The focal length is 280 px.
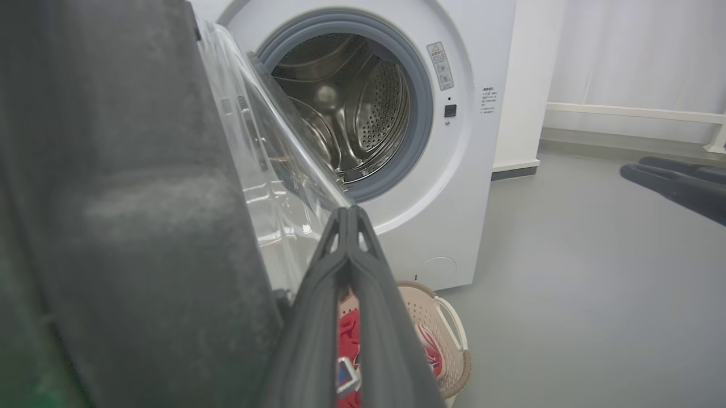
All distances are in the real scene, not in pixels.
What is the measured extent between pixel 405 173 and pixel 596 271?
666 mm

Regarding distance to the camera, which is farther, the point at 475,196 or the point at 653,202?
the point at 653,202

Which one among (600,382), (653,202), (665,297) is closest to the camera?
(600,382)

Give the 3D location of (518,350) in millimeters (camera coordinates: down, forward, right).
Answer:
(335, 589, 341)

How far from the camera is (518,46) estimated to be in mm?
1048

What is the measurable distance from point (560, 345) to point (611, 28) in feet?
5.243

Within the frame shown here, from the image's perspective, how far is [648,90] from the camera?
132.8 centimetres

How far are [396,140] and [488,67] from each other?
211mm

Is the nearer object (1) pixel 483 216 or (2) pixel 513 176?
(1) pixel 483 216

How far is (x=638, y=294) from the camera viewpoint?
68.0 cm

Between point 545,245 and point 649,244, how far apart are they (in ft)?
1.053

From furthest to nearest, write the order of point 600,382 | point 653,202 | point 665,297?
point 653,202 > point 665,297 > point 600,382

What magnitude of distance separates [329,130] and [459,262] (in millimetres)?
538

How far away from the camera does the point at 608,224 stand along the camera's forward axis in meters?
0.947

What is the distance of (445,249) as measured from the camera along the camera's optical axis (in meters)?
0.658

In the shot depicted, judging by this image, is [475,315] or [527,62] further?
[527,62]

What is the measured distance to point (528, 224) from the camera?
39.10 inches

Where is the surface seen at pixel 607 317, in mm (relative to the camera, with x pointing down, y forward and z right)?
(290, 637, 592)

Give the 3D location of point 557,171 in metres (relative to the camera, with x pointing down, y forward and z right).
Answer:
(-0.124, 1.352, 0.972)

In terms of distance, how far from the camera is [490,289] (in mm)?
745

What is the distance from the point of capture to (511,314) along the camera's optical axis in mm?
671

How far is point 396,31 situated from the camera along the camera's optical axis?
0.452m

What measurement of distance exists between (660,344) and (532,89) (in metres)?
0.970
